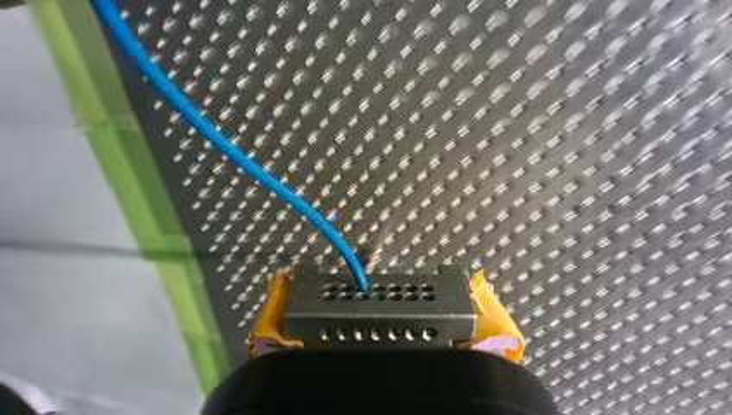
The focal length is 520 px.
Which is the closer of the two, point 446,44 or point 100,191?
point 446,44

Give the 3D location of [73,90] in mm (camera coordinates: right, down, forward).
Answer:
(-212, -95, 376)

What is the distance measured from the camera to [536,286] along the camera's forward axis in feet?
1.19

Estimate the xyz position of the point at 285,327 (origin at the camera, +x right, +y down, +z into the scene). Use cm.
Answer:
(-1.8, 2.3, 11.2)

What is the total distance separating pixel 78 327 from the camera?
0.54m

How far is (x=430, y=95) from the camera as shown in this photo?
12.20 inches

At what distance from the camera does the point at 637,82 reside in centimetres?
27.8

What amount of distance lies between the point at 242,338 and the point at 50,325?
0.759ft

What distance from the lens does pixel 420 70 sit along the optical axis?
304 millimetres

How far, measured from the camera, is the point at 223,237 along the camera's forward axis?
412 millimetres

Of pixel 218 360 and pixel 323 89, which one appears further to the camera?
pixel 218 360

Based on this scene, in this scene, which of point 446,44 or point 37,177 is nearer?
point 446,44

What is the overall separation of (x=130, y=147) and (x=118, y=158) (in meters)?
0.02

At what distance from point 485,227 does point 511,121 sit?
0.249 feet

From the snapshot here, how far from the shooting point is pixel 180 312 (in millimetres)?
474

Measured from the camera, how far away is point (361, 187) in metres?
0.35

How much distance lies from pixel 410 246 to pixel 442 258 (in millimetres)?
25

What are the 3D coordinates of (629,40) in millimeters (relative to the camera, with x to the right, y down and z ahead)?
(134, -93, 269)

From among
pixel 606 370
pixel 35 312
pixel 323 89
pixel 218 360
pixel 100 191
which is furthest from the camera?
pixel 35 312

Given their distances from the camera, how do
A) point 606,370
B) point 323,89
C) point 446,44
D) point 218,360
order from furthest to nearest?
point 218,360 → point 606,370 → point 323,89 → point 446,44

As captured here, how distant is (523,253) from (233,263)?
0.23 metres

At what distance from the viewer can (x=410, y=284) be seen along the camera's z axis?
12.1 centimetres

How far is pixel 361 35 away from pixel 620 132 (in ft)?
0.51
